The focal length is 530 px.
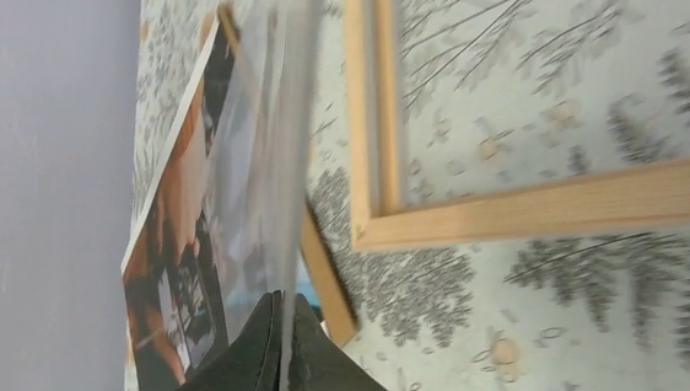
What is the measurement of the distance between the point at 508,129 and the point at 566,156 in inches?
1.06

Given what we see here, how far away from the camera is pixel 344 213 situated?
296 mm

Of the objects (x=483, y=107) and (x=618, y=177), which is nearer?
(x=618, y=177)

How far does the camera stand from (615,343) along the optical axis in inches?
6.87

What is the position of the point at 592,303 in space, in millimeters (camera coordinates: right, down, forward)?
(81, 36, 181)

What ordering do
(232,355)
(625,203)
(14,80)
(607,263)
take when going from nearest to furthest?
(232,355) < (625,203) < (607,263) < (14,80)

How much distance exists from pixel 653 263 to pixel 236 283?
28.5 cm

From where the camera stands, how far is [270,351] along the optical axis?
9.6cm

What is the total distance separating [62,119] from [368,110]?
55.1 cm

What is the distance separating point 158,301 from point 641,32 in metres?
0.491

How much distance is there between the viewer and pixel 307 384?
0.080 meters

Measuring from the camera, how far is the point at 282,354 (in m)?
0.095

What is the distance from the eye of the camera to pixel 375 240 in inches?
9.46

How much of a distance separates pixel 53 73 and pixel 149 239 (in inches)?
10.69

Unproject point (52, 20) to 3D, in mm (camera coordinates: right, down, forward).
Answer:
(-375, -224, 658)

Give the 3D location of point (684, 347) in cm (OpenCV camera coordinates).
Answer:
(9.7, 4.4, 16.0)

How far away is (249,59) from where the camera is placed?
403mm

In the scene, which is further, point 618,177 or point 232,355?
point 618,177

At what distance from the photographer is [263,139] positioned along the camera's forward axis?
0.382 meters

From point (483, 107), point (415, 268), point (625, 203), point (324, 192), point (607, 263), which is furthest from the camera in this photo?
point (324, 192)

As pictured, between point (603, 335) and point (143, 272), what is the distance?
529 millimetres

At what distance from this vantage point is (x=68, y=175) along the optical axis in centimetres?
66.9
